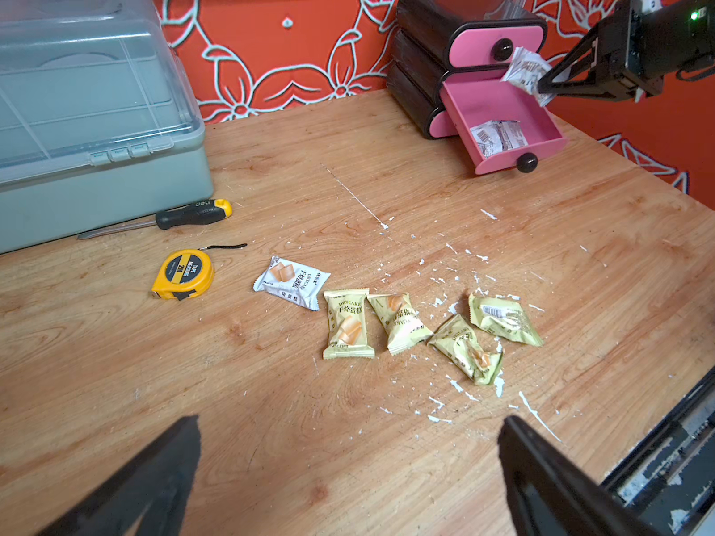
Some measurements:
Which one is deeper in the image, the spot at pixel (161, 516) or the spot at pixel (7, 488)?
the spot at pixel (7, 488)

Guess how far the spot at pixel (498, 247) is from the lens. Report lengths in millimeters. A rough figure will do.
around 439 mm

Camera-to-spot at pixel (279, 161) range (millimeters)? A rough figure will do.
around 512 mm

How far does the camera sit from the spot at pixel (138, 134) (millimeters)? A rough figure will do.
around 330 mm

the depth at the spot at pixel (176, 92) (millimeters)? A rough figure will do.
around 328 mm

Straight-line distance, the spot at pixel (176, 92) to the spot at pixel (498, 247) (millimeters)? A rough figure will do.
around 451 mm

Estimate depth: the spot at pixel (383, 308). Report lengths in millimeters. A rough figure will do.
around 342 mm

